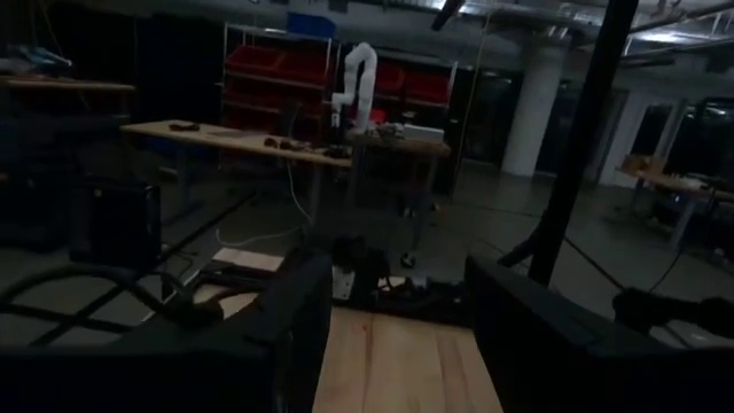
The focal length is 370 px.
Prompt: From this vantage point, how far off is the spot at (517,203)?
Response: 4.78 m

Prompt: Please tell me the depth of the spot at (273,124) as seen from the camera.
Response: 4.01 m

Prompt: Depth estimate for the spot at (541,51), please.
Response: 4.82 m

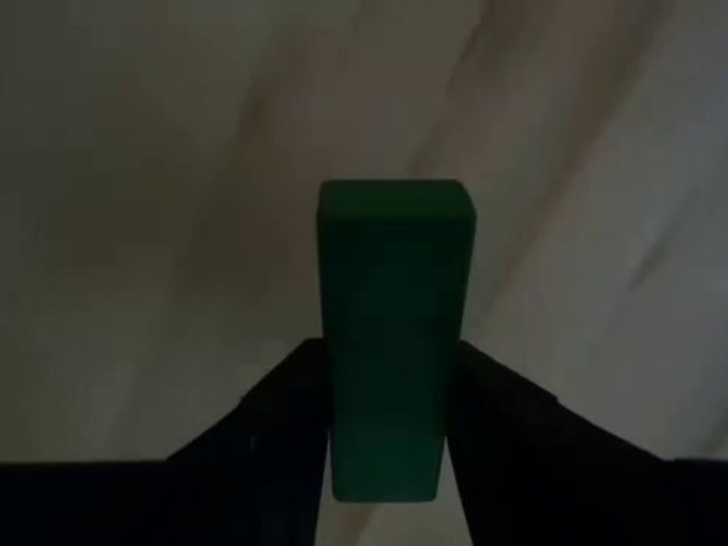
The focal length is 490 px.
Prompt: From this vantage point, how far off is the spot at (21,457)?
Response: 0.13 m

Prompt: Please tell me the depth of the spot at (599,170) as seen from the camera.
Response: 0.14 m

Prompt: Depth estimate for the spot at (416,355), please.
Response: 0.09 m

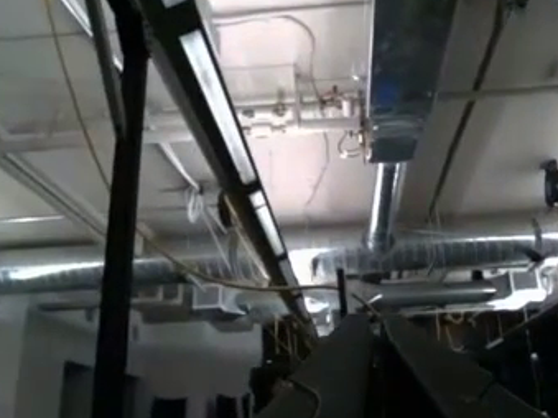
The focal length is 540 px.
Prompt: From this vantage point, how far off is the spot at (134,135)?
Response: 0.92 m

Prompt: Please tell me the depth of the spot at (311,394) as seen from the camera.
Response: 0.07 m

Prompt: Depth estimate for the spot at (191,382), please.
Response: 5.49 m

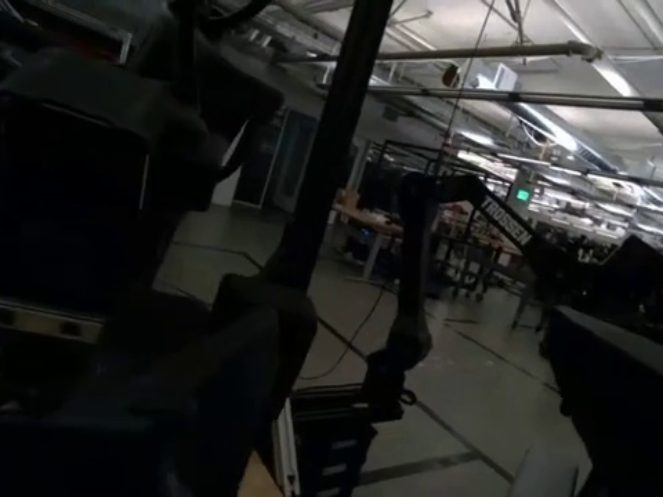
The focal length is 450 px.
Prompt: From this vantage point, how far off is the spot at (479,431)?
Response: 2.55 m

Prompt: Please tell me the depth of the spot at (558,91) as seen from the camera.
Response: 4.71 m

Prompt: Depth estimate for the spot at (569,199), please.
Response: 4.85 m

